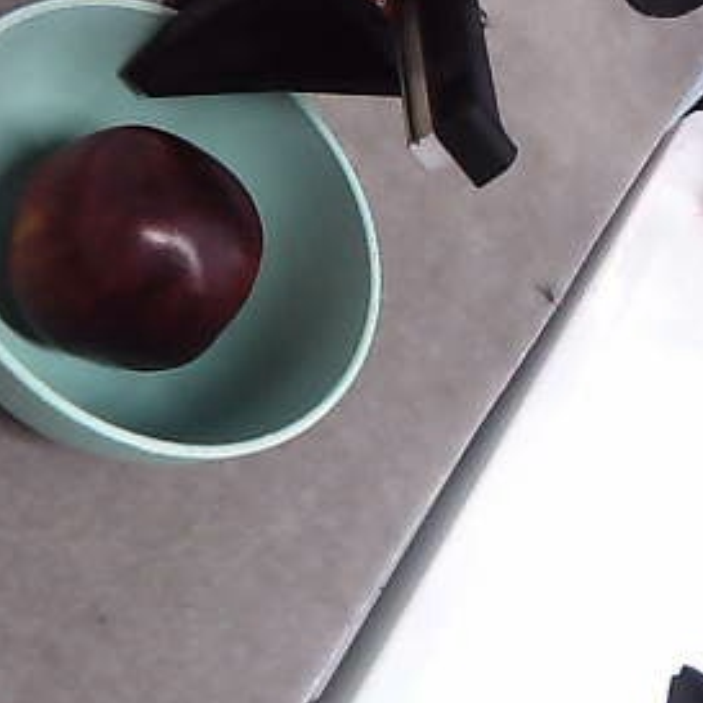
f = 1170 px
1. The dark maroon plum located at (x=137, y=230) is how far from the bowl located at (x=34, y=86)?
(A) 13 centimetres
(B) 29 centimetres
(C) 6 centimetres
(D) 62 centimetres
(C)
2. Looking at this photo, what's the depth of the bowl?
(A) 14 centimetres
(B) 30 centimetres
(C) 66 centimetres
(B)
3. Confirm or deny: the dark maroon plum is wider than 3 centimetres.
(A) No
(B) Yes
(B)
